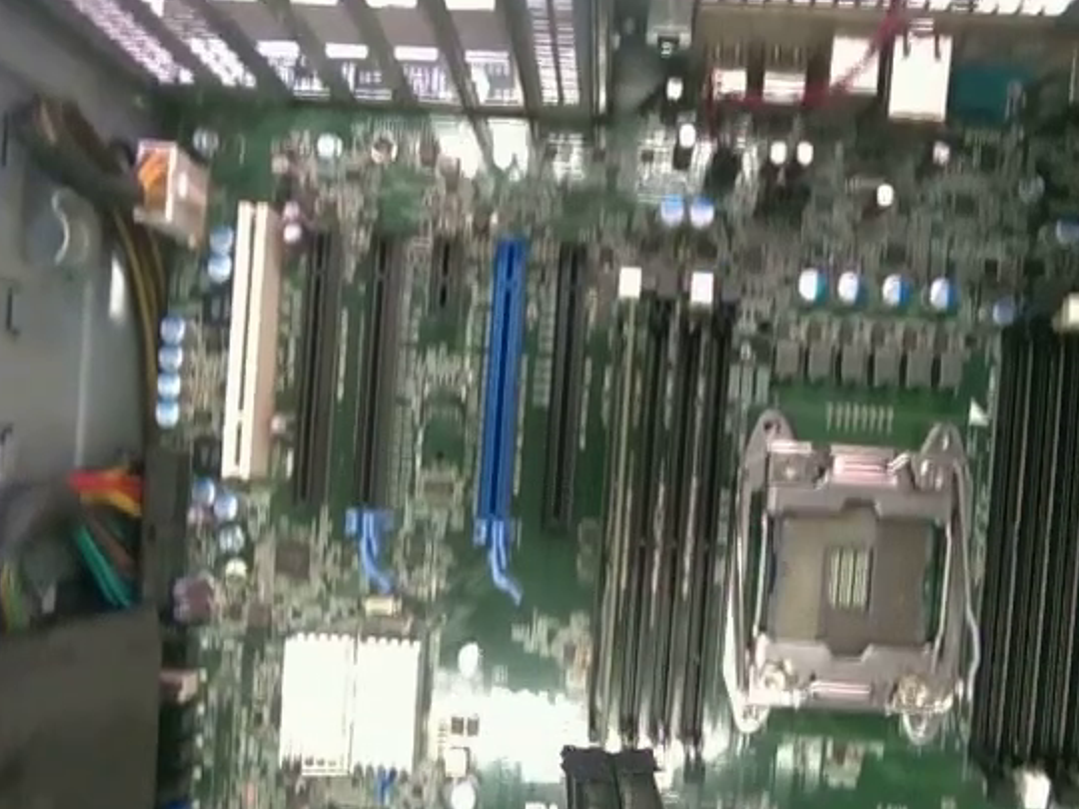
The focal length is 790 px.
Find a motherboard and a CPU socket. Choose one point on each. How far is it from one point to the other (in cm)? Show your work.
Motherboard: at (704, 438), depth ≈ 25.5 cm
CPU socket: at (846, 612), depth ≈ 25.3 cm
Offset in the image plane ≈ 7.2 cm
Depth offset = 25.5 - 25.3 = 0.2 cm
Straight-line distance = sqrt(offset in the image plane^2 + depth offset^2) = sqrt(7.2^2 + 0.2^2) = 7.2 cm
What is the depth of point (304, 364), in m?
0.252
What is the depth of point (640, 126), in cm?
25.6
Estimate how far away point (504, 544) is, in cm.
24.9
